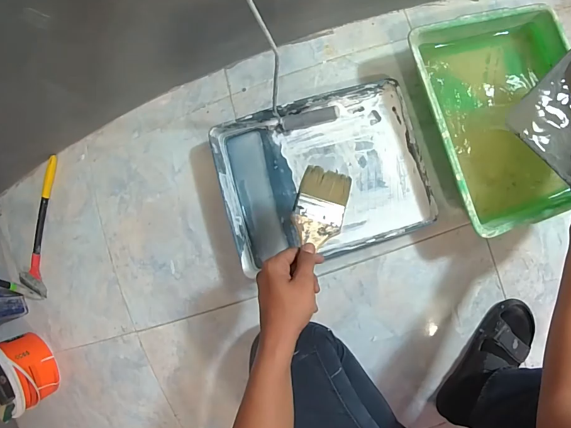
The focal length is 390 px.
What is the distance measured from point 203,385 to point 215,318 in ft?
0.544

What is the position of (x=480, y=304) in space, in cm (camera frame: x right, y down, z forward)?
(36.7, 18.3, 66.6)

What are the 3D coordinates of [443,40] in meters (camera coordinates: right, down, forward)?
(0.264, -0.311, 0.592)

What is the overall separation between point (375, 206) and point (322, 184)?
156mm

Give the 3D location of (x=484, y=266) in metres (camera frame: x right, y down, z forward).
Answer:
(0.373, 0.105, 0.661)

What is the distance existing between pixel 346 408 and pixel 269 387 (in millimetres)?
164

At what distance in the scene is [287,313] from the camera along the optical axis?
45.9 centimetres

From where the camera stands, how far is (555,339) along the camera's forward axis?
0.357m

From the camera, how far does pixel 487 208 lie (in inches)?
25.33

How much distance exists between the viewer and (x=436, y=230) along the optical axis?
2.205 feet

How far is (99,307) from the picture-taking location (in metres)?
0.838

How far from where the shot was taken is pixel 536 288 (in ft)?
2.085

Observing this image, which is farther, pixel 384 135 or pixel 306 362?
pixel 384 135

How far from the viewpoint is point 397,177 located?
65.8 centimetres

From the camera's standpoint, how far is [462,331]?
669mm

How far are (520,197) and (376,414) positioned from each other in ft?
1.558

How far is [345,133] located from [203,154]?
0.950 ft

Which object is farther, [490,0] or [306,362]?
[490,0]

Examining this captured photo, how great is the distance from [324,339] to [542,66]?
660 millimetres

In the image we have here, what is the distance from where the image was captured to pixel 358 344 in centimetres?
71.8
